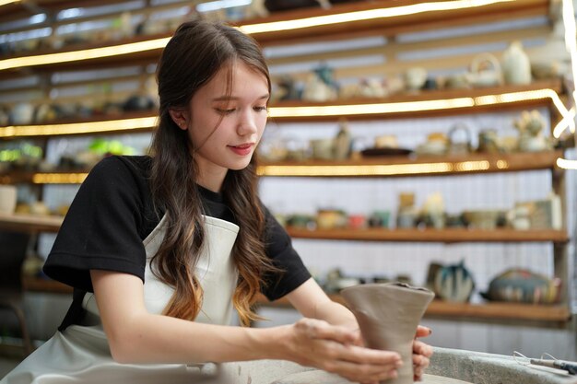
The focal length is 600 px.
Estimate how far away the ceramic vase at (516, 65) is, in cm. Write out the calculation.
Endpoints: (514, 41), (518, 84)
Real size: about 26.2 cm
Size in pixels = sqrt((518 - 514)^2 + (84 - 41)^2) = 43 px
Distance = focal length * real size / size in pixels = 600 * 26.2 / 43 = 365.6 cm
